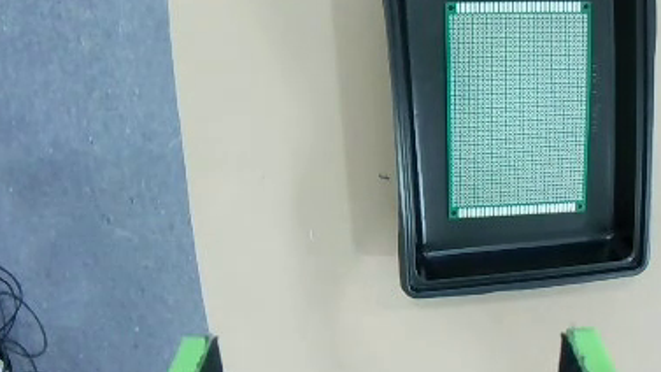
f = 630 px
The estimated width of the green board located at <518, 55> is 79 mm.
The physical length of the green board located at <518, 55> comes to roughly 118 mm.
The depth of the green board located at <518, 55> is 330 mm.
